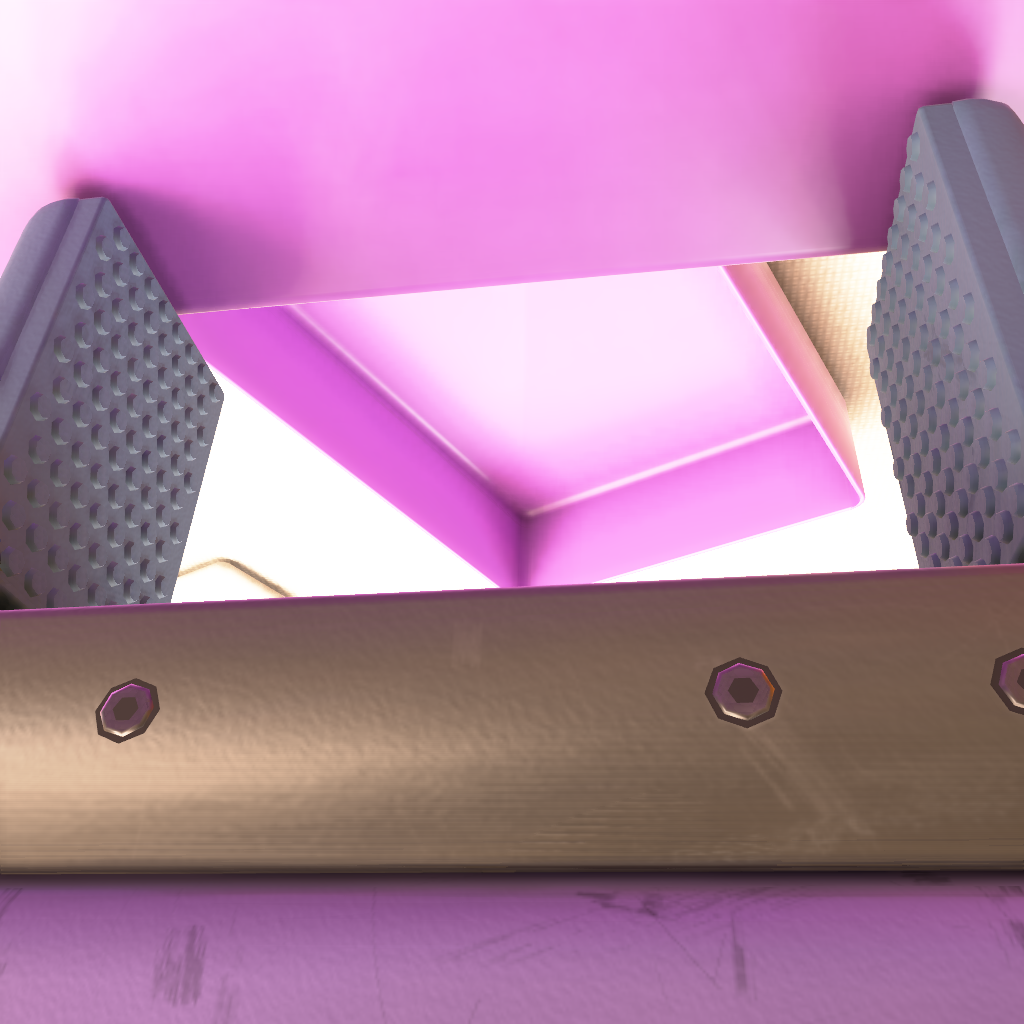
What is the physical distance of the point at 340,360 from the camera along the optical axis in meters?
0.52

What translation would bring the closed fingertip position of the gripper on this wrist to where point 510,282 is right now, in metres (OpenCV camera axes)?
(0.000, 0.000, 0.006)

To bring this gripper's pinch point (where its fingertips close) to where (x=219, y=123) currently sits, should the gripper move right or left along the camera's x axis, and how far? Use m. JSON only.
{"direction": "left", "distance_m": 0.035}

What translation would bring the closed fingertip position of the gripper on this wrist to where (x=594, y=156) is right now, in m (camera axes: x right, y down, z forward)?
(0.010, -0.011, -0.012)

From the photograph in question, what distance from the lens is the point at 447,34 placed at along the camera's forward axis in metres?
0.10

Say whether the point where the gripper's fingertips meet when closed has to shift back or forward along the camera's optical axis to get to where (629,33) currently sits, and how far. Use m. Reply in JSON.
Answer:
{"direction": "back", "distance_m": 0.024}

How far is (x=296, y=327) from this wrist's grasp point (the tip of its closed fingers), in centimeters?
38.8

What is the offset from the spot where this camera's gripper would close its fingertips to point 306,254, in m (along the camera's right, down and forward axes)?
(-0.028, -0.003, 0.002)

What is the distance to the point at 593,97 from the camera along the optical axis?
10.9cm

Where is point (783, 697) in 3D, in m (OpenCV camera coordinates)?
(0.018, 0.012, 0.062)

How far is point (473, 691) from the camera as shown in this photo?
0.07m

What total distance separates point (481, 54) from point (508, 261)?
29mm

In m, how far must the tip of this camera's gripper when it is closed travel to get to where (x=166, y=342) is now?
0.05

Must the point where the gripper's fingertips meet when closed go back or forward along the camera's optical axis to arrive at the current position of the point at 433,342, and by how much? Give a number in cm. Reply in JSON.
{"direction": "forward", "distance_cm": 38.4}

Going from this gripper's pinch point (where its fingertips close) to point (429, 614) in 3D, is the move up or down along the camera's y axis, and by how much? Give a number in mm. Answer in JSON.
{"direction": "down", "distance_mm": 39}

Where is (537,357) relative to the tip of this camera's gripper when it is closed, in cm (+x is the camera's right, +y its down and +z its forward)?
(1.4, -5.2, 39.1)

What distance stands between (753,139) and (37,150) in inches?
3.40

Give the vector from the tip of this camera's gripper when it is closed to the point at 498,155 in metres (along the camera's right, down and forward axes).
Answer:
(-0.002, -0.011, -0.011)

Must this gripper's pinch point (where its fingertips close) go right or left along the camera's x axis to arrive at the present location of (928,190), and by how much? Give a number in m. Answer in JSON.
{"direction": "right", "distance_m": 0.044}

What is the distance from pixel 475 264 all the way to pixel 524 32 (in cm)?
3.3
